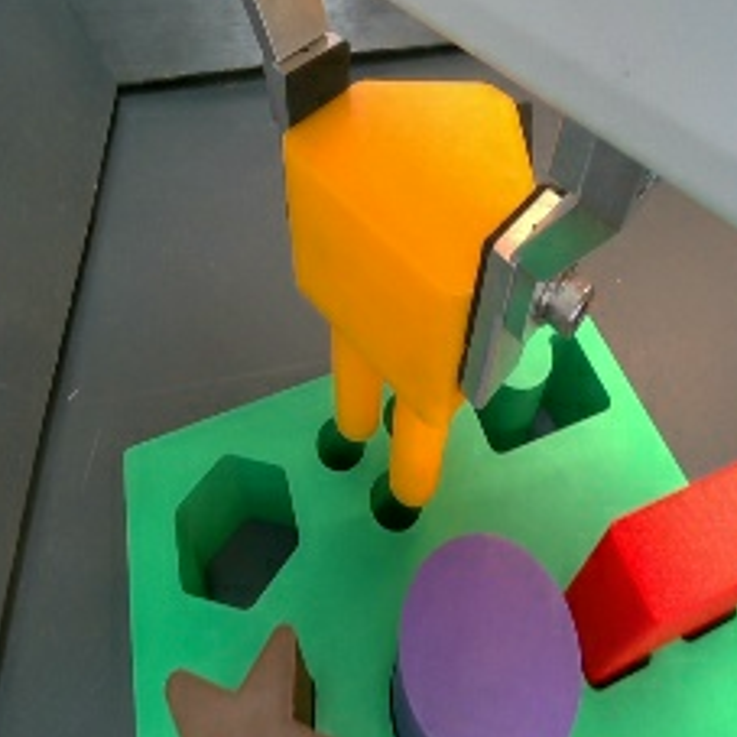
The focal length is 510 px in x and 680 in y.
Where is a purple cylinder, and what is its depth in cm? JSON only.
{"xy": [488, 680], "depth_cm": 13.5}
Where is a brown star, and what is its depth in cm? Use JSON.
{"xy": [258, 735], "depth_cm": 12.9}
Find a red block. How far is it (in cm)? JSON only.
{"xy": [667, 573], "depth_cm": 14.5}
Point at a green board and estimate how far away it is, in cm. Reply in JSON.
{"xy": [709, 712], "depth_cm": 17.4}
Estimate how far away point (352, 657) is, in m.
0.185
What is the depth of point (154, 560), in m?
0.203
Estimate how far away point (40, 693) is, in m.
0.228
